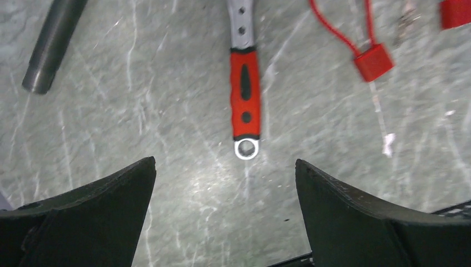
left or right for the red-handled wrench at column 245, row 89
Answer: right
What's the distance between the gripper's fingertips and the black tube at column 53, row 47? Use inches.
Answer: 10.0
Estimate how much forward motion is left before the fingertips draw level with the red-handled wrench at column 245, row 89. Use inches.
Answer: 5.3
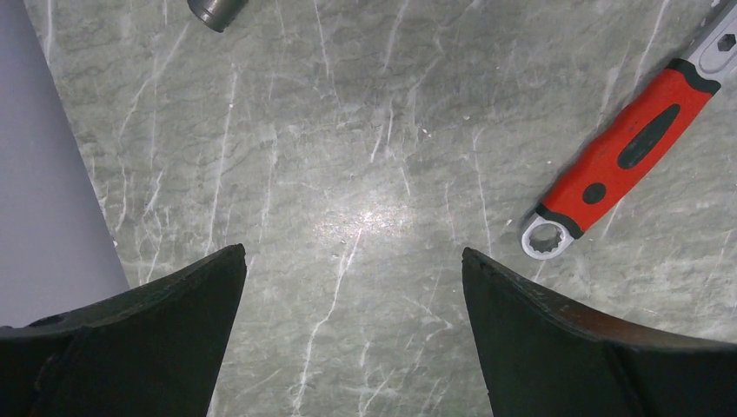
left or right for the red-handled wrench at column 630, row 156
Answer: right
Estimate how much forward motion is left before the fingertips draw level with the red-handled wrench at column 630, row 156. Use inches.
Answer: 3.1
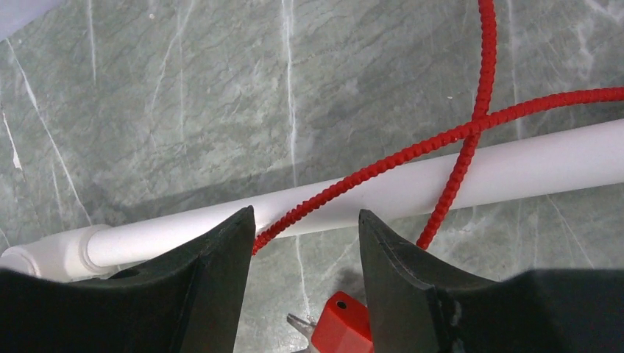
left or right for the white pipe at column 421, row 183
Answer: right
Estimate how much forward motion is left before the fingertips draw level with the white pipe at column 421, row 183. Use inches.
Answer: 0.3
